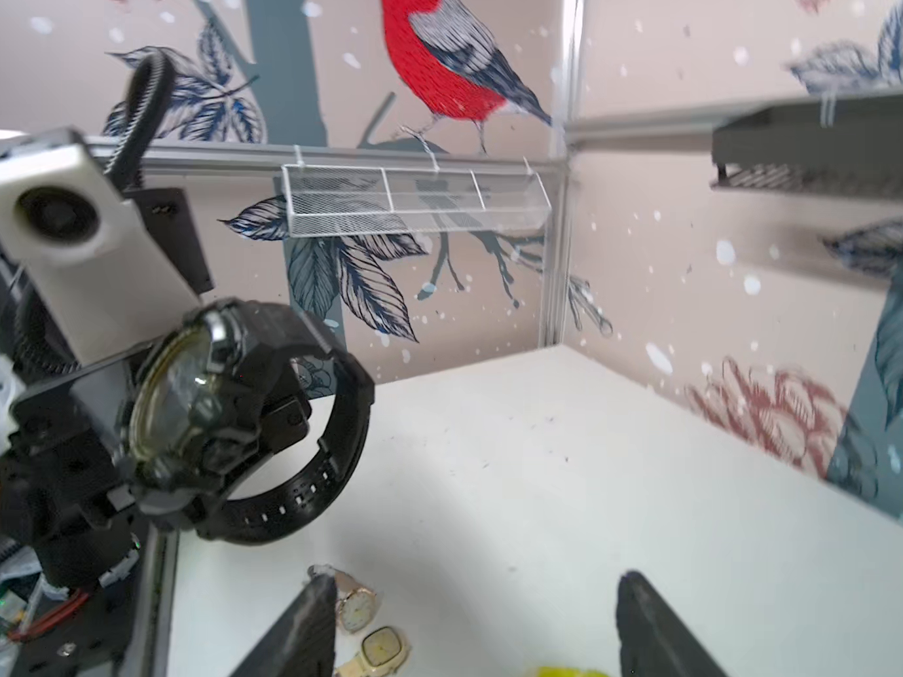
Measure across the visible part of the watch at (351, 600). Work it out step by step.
Real span ~ 6.3 cm
Edge pixels: (330, 566), (366, 625)
Span in pixels = sqrt((366 - 330)**2 + (625 - 566)**2) = 69 px
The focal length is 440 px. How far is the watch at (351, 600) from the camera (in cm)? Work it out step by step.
Distance from the camera = focal length * real span / span in pixels = 440 * 6.3 / 69 = 40.2 cm
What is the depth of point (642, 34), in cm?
72.9
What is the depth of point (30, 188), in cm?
15.0
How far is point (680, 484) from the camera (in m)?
0.56
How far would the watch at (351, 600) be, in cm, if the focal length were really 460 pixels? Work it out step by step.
Distance from the camera = focal length * real span / span in pixels = 460 * 6.3 / 69 = 42.0 cm
